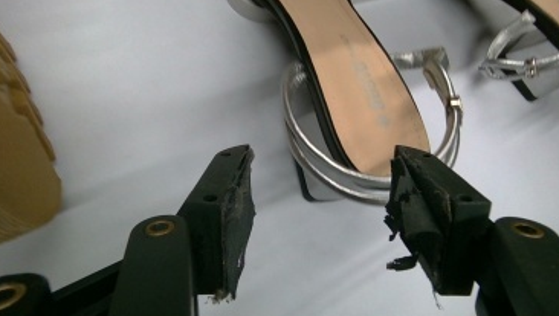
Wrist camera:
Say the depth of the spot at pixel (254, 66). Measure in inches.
8 in
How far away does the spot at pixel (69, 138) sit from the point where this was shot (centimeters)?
16 cm
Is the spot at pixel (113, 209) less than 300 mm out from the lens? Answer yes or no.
yes
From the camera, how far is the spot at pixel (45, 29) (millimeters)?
177 mm
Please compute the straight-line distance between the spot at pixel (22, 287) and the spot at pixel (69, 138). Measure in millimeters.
125 mm
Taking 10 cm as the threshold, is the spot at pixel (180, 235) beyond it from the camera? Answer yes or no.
no
